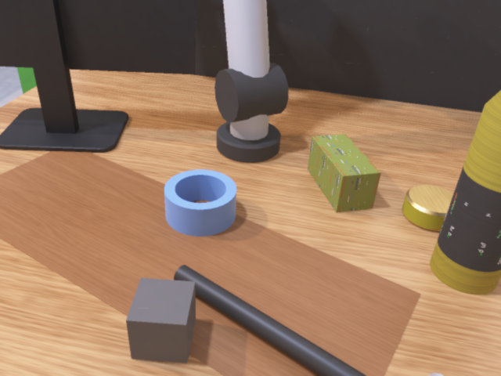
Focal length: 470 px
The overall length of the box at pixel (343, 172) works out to 6.0 inches.
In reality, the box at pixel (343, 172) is 3.6 inches wide.
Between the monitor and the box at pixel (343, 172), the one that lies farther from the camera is the monitor.
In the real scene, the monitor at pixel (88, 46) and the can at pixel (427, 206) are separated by 25.0 inches, point to point.
